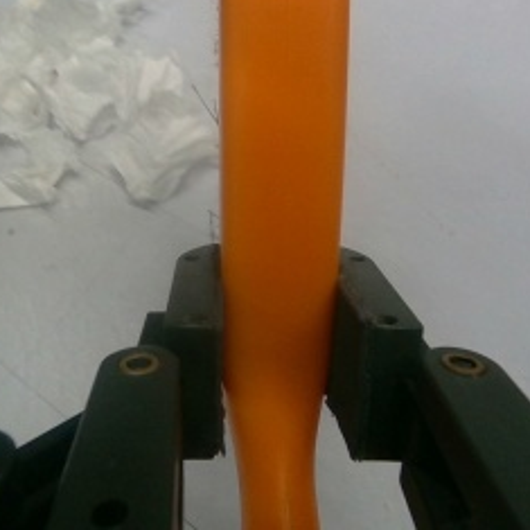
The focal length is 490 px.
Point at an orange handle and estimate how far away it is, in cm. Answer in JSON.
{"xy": [283, 23], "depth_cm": 8.0}
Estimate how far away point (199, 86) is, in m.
0.254
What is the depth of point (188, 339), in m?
0.077
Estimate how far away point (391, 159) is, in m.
0.222
